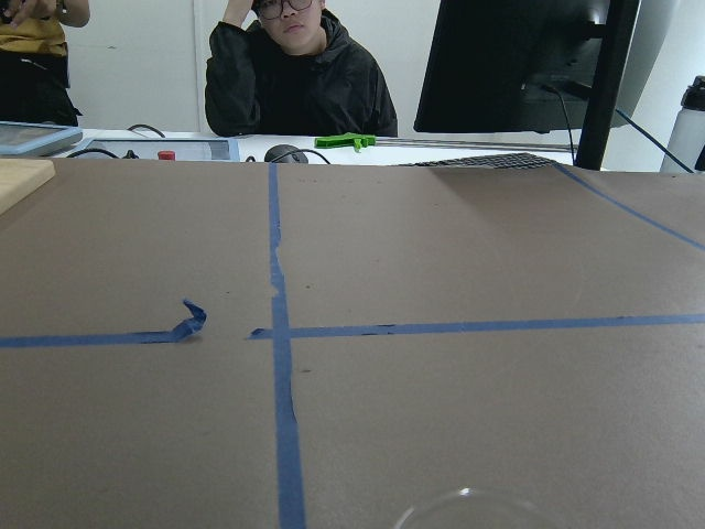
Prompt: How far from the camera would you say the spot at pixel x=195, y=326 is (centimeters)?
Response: 30.5 centimeters

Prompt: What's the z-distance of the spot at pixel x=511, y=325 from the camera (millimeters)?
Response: 333 millimeters

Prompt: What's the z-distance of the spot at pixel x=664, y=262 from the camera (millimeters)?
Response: 447 millimeters

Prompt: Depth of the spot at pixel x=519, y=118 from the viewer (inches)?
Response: 31.8 inches

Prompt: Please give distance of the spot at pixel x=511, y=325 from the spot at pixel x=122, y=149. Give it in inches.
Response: 34.3 inches

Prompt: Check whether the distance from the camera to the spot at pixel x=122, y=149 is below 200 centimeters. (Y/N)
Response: Y

